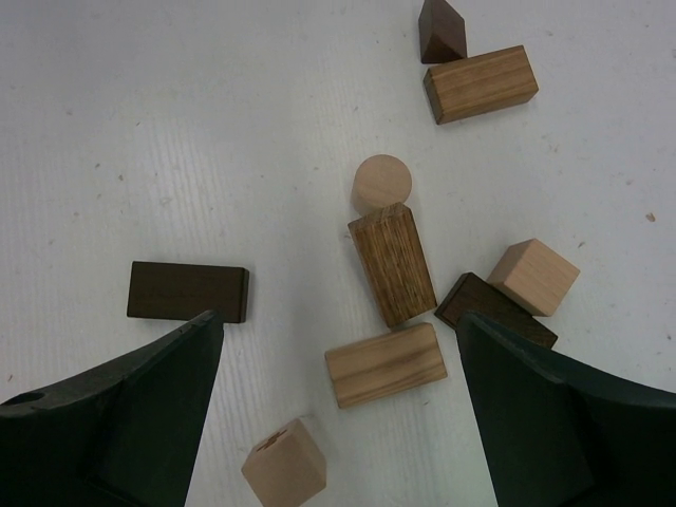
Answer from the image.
(1) 2 cm wide hole, the brown rectangular block at column 391, row 263 pass or not
Write 1 for yes and 0 for no.
Solution: 0
(2) What width must the gripper clear to close on the tan cylinder? A rough figure will do.
Solution: 3 cm
(3) Find the distance between the brown rectangular block at column 391, row 263 and the camera. A rough figure will do.
Solution: 21 cm
(4) Next, the distance between the light cube at column 283, row 461 and the light rectangular block at column 386, row 364. A rough figure will do.
Solution: 7 cm
(5) Quick question, how long is the brown rectangular block at column 391, row 263? A rough figure will do.
Solution: 6 cm
